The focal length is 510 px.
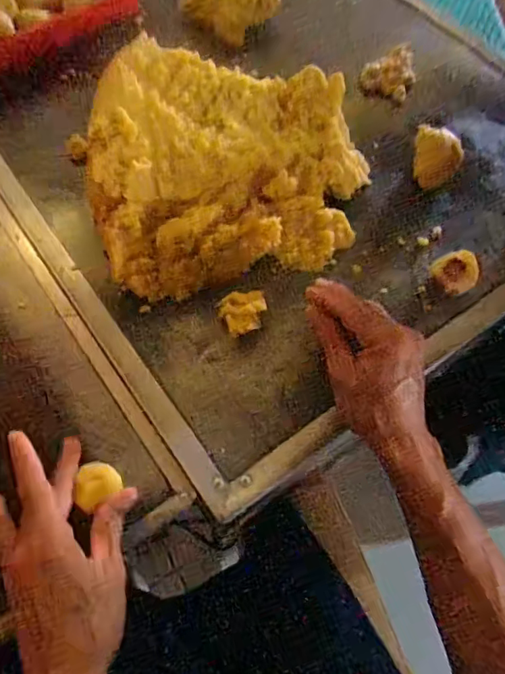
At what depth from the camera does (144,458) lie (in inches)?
16.24

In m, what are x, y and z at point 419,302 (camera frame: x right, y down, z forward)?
(0.160, -0.033, 0.486)

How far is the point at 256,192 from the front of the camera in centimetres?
49.5

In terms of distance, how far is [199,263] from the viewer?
1.530 feet

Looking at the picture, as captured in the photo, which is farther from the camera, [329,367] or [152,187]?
[152,187]

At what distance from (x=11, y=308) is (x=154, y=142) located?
0.202m

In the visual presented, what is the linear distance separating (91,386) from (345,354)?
0.219 m

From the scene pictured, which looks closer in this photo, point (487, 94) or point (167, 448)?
point (167, 448)

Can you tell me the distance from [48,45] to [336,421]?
0.549 metres

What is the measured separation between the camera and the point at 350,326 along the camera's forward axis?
40.6 cm

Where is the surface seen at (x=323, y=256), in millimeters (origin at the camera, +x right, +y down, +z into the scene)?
(70, -80, 503)

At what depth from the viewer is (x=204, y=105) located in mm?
492

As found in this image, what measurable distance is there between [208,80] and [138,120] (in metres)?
0.100

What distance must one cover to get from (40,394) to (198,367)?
0.138 meters

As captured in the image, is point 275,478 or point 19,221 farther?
point 19,221

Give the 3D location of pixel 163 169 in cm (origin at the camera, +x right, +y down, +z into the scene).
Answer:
(-8.1, -15.2, 46.1)

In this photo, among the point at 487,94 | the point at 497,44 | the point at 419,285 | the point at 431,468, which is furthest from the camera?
the point at 497,44

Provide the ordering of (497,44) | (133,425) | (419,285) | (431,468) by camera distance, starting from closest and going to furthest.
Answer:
(431,468) < (133,425) < (419,285) < (497,44)

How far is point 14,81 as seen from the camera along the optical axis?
59.4 cm

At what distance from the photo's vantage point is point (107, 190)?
1.455 ft

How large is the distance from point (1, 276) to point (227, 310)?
22.3 cm

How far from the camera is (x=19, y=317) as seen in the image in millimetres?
471

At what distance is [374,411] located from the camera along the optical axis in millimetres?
391
